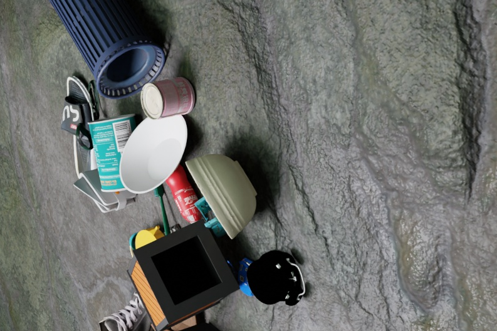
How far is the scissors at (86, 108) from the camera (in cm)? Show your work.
Edge pixels: (79, 78), (89, 150)
Physical span parallel to the image plane ≈ 15.6 cm
Span in pixels = √((89 − 79)² + (150 − 78)²) = 73 px
Focal length ≈ 580 px
Distance = focal length × physical span / span in pixels = 580 × 15.6 / 73 = 123.9 cm
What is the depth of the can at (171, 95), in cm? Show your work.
Edge pixels: (140, 102), (195, 94)
Physical span parallel to the image plane ≈ 10.0 cm
Span in pixels = √((195 − 140)² + (102 − 94)²) = 56 px
Distance = focal length × physical span / span in pixels = 580 × 10.0 / 56 = 103.6 cm
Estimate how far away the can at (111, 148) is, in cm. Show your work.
Edge pixels: (110, 118), (124, 190)
Physical span parallel to the image plane ≈ 15.3 cm
Span in pixels = √((124 − 110)² + (190 − 118)²) = 73 px
Distance = focal length × physical span / span in pixels = 580 × 15.3 / 73 = 121.6 cm
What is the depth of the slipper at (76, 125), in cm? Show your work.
Edge pixels: (82, 78), (77, 175)
Physical span parallel to the image plane ≈ 23.2 cm
Span in pixels = √((82 − 77)² + (175 − 78)²) = 97 px
Distance = focal length × physical span / span in pixels = 580 × 23.2 / 97 = 138.7 cm
